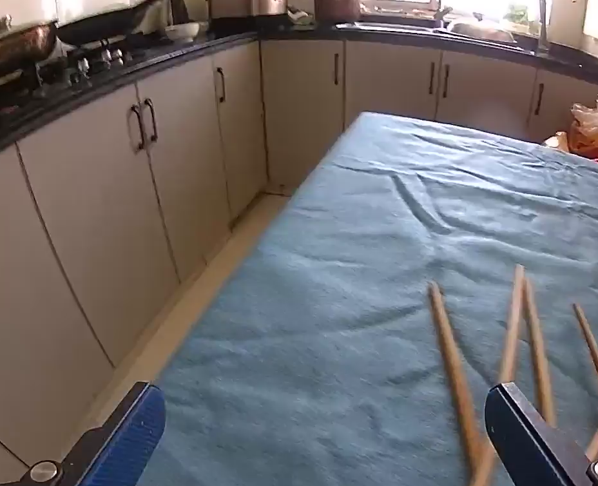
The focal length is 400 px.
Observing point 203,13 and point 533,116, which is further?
point 203,13

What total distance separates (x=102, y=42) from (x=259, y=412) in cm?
130.3

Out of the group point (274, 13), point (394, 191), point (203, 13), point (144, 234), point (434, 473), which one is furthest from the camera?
point (203, 13)

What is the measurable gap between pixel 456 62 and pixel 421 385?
1409 millimetres

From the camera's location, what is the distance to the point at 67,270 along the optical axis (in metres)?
0.818

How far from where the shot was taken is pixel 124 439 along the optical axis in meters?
0.083

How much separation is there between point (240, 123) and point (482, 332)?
4.646 feet

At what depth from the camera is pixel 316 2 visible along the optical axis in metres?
1.641

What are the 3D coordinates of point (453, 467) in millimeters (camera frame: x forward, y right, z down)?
(165, 77, 112)

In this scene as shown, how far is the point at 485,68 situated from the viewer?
1.249 meters

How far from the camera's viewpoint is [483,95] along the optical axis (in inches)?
51.43

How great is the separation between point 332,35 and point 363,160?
1176mm

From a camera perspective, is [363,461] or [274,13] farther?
[274,13]

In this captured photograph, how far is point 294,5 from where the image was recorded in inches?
71.95

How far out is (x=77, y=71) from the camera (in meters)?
0.881

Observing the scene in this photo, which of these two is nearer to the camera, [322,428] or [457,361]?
[322,428]

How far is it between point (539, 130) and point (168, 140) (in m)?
1.318

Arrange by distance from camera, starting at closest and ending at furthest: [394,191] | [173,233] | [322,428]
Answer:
[322,428] < [394,191] < [173,233]

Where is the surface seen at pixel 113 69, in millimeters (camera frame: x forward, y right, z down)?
(906, -497, -469)

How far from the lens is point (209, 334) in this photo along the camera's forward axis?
0.798 ft

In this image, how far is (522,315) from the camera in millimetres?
250

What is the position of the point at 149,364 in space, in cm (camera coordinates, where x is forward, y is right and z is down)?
(109.7, -45.5, 35.7)

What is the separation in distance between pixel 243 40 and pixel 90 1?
2.175ft
